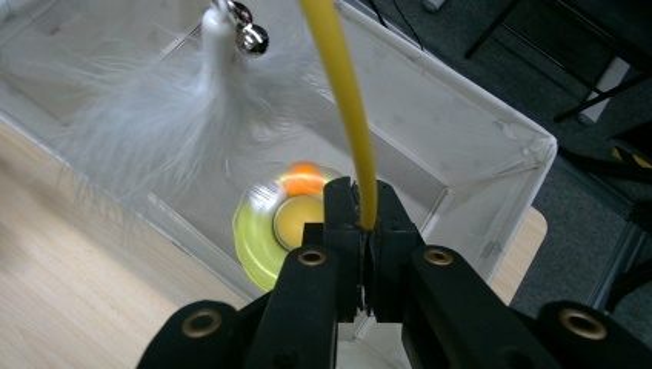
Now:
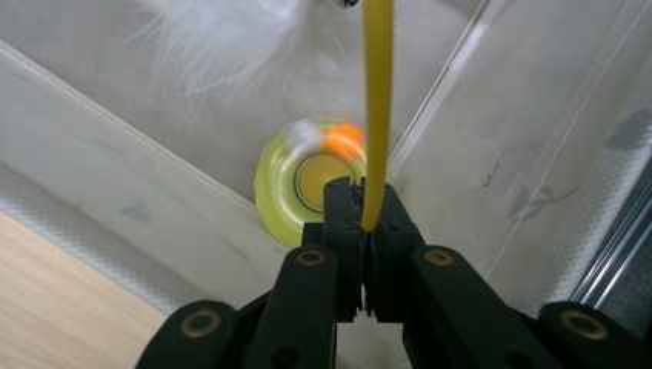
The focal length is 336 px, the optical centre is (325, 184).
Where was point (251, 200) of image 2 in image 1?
hidden
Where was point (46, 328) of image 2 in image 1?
out of view
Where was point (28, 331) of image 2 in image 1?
out of view
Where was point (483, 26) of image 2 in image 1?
[437, 216]
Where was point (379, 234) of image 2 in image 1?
on the gripper
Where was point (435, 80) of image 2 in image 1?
hidden
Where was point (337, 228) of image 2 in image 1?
on the gripper
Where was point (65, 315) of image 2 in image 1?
out of view
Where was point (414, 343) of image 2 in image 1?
on the gripper
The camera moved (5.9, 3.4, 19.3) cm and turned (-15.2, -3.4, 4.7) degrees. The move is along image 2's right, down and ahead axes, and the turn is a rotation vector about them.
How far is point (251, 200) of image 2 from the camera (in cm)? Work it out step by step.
Match in image 1: hidden, so can't triangulate
Depth ≈ 26.4 cm
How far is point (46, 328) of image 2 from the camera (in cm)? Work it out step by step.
Match in image 1: out of view, so can't triangulate
Depth ≈ 26.6 cm
